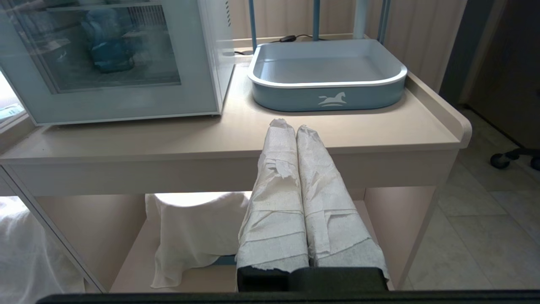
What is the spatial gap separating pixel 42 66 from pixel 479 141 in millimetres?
2294

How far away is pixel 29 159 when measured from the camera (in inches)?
19.26

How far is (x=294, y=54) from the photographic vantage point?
2.707 ft

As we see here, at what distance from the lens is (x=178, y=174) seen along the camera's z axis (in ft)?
1.663

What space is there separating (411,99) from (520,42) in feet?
6.334

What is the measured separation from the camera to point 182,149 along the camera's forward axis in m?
0.482

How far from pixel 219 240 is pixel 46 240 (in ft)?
1.593

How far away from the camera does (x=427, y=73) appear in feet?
3.541

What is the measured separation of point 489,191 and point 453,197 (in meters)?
0.235

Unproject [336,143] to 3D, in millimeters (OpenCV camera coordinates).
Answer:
(112, -16, 470)

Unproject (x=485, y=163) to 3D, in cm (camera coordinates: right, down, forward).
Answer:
(134.5, 6.4, 171.1)

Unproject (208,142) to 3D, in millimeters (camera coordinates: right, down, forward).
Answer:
(-113, -19, 495)

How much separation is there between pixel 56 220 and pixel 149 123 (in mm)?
328

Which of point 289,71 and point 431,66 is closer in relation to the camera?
point 289,71

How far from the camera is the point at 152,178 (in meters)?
0.514

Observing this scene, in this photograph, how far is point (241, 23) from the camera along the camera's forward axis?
3.158 feet

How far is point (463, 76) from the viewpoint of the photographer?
2212 millimetres

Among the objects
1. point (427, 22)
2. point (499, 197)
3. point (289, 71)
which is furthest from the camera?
point (499, 197)

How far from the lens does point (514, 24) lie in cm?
184.3

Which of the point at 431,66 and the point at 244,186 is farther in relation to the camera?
the point at 431,66

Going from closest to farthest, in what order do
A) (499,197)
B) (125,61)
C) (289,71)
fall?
(125,61) < (289,71) < (499,197)

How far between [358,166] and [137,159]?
39.1cm
